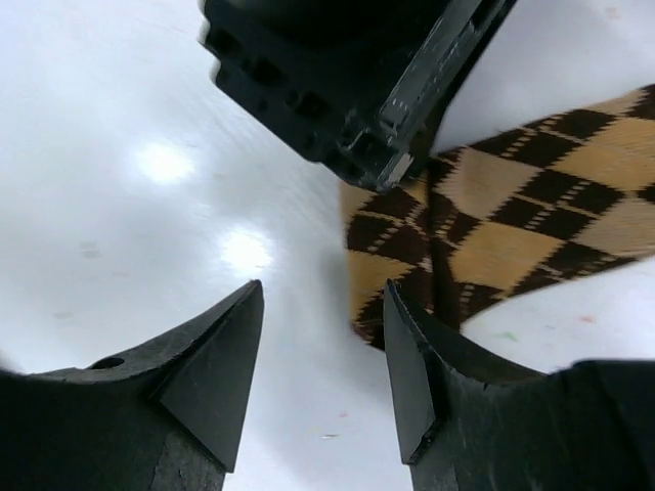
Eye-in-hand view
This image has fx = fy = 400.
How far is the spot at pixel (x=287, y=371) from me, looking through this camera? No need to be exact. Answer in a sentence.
The range from the camera to the spot at pixel (x=287, y=371) is 21 cm.
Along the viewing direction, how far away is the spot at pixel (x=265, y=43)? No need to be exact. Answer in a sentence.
From where the picture was taken, the spot at pixel (x=265, y=43) is about 10 cm away.
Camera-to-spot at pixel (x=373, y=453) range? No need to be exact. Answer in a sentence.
From the lens, the spot at pixel (x=373, y=453) is about 21 cm away.
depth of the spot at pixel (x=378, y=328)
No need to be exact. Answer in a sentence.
The distance between the lens and the spot at pixel (x=378, y=328) is 19 cm.
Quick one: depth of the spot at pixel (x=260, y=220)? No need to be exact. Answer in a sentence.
In camera coordinates, the spot at pixel (x=260, y=220) has a depth of 21 cm.
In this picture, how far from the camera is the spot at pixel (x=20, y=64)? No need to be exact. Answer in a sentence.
From where the picture was taken, the spot at pixel (x=20, y=64) is about 21 cm away.
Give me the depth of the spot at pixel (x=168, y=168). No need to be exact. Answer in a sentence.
The image puts the spot at pixel (x=168, y=168) at a depth of 21 cm.
